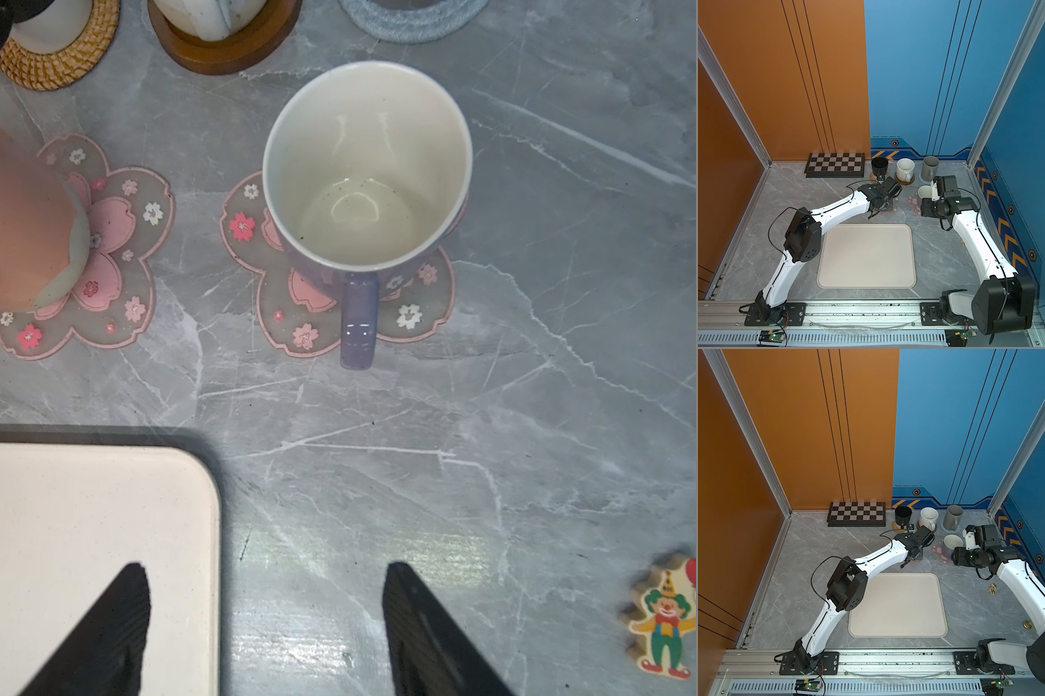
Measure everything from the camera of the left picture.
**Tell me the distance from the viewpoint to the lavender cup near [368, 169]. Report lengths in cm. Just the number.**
25.2

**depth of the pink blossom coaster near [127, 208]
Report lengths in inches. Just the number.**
10.5

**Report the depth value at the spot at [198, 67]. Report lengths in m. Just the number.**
0.275

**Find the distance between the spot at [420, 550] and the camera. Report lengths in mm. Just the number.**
252

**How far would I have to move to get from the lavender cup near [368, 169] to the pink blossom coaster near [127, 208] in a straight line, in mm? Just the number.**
162

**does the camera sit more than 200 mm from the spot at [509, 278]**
yes

